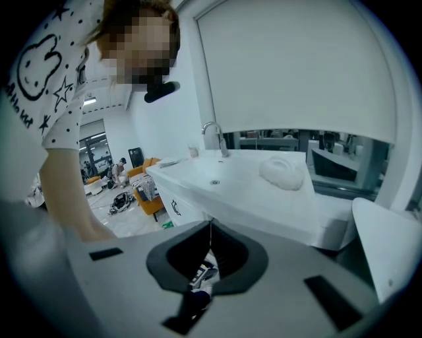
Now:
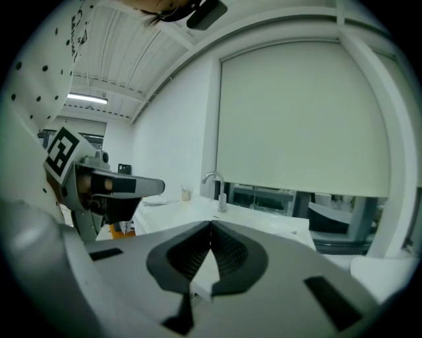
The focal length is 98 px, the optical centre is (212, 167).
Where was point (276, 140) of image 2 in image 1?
[267, 83]
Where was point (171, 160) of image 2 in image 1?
[173, 126]
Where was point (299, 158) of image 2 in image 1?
[292, 97]
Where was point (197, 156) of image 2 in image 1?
[195, 114]
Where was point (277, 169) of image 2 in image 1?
[272, 110]
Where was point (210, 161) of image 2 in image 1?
[208, 116]
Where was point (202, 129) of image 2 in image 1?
[193, 88]
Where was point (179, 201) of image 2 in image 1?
[189, 158]
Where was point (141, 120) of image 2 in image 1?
[134, 102]
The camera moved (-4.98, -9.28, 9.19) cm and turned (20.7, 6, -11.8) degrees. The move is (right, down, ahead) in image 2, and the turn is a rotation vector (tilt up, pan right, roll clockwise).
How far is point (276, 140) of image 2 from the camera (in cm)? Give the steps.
Same point in image 1: (267, 83)
Lens distortion: too large to triangulate
Depth by eye ≈ 62.8 cm
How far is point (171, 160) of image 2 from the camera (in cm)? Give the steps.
Same point in image 1: (173, 126)
Lens distortion: small
Without the rotation = (173, 126) rotated by (-20.7, -6, 11.8) degrees = (170, 155)
Parallax in y = 155 - 160 = -5 px, too small to triangulate
Depth by eye ≈ 109.6 cm
